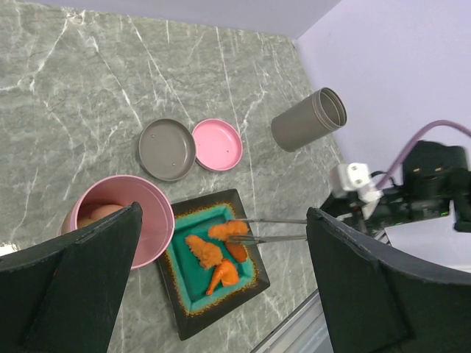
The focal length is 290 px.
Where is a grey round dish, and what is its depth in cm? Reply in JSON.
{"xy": [167, 147], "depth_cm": 53.2}
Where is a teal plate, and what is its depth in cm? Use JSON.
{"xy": [196, 309], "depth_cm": 47.0}
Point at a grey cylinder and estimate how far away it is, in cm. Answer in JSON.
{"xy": [318, 115], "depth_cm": 63.9}
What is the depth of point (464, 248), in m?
0.797
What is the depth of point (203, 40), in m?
0.700
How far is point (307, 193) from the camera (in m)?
0.763
